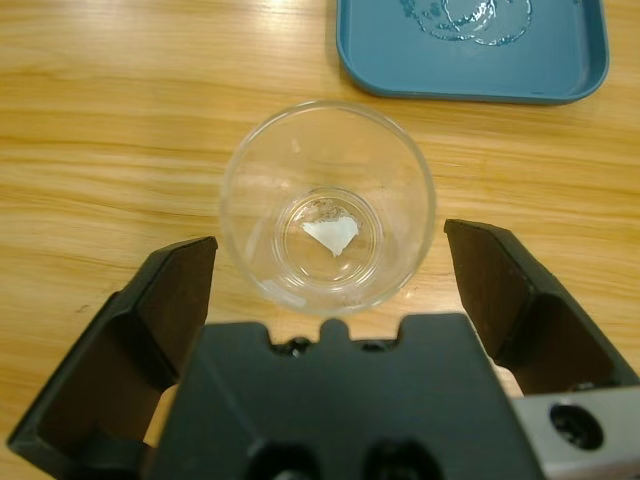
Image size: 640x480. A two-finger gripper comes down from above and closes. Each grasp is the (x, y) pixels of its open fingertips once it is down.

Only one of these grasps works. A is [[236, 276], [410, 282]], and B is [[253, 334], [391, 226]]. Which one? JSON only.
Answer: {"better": "A", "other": "finger_hits_object"}

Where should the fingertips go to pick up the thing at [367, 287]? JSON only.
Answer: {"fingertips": [[221, 176], [424, 147]]}

